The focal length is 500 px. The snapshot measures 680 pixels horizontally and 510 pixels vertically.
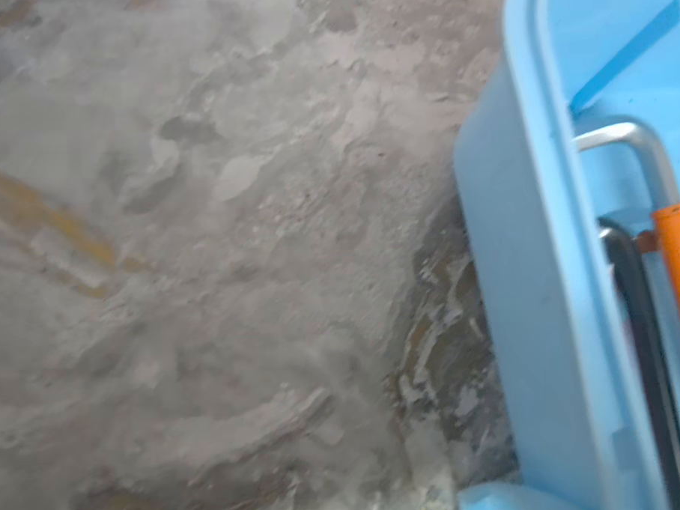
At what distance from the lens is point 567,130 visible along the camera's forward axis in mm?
84

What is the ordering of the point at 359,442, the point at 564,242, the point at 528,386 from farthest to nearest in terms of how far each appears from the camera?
the point at 359,442, the point at 528,386, the point at 564,242

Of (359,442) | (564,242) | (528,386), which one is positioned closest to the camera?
(564,242)

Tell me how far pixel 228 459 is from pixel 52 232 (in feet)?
0.233

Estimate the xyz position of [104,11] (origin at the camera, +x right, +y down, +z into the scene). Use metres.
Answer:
(-0.062, -0.064, 0.161)

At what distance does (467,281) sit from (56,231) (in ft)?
0.365

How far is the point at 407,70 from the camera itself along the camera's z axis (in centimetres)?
16.4

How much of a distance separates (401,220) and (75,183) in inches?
3.42

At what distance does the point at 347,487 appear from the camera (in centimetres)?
14.4

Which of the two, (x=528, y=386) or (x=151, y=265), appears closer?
(x=528, y=386)

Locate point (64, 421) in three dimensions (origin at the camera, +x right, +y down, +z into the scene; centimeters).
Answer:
(-6.5, 3.8, 14.4)

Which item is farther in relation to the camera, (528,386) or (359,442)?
(359,442)

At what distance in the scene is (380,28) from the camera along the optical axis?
16.5cm

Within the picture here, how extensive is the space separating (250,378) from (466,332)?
0.063 metres

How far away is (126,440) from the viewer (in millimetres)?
144

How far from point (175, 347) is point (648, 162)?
6.04 inches

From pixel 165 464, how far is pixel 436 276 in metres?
0.086

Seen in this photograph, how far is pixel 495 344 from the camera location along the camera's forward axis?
0.465 feet

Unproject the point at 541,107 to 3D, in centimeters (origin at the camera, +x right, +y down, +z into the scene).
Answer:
(3.7, -2.5, 8.6)

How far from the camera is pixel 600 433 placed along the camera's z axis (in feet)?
0.257

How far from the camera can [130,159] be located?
155 millimetres

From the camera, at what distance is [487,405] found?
0.148 metres

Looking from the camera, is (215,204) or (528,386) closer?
(528,386)
